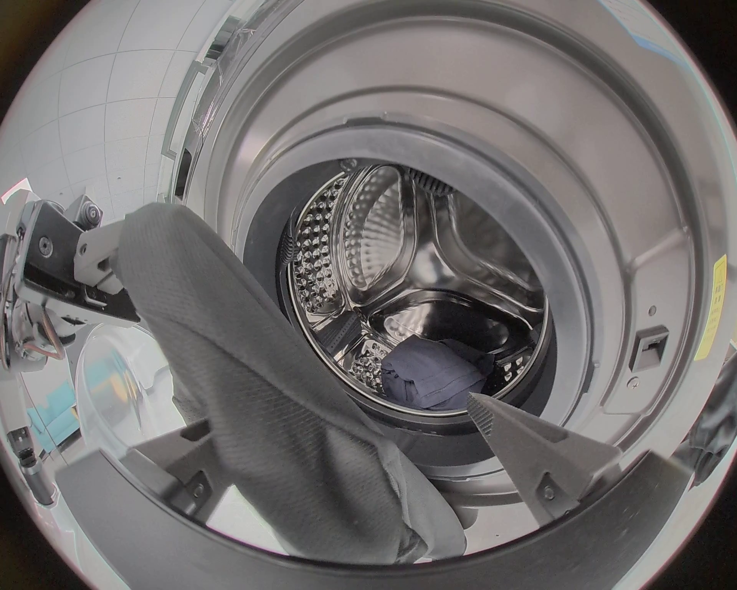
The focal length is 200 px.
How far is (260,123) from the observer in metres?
0.11

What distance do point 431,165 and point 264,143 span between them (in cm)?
12.6

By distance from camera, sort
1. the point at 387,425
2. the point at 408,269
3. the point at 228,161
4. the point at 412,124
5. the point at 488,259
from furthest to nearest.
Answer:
the point at 408,269 → the point at 488,259 → the point at 387,425 → the point at 228,161 → the point at 412,124

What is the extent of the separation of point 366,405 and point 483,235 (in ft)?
1.08

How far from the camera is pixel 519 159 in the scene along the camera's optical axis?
0.05m

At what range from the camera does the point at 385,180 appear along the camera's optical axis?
369 mm

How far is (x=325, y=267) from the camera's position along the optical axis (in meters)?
0.47

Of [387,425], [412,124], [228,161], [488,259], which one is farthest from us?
[488,259]

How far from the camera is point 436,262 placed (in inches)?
14.52

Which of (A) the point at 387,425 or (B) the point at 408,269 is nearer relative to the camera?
(A) the point at 387,425

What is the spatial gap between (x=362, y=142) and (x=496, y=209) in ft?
0.21

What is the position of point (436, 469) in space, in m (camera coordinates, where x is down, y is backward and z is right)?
(0.169, -0.148, 0.066)

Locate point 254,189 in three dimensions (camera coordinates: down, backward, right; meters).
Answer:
(-0.080, -0.128, -0.086)

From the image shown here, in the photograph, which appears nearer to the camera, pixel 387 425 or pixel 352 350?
pixel 387 425

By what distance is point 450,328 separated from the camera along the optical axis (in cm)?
41.5

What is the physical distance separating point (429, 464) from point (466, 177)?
0.774 feet

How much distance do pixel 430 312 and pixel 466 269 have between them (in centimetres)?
12.6

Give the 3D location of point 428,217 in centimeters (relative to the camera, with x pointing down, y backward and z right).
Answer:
(-14.0, -34.4, 11.2)

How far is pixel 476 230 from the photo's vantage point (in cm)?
30.7

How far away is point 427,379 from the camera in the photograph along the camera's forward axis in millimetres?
266

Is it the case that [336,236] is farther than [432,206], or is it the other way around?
[336,236]

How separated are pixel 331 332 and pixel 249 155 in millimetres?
365

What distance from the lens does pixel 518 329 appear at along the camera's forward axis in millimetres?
335
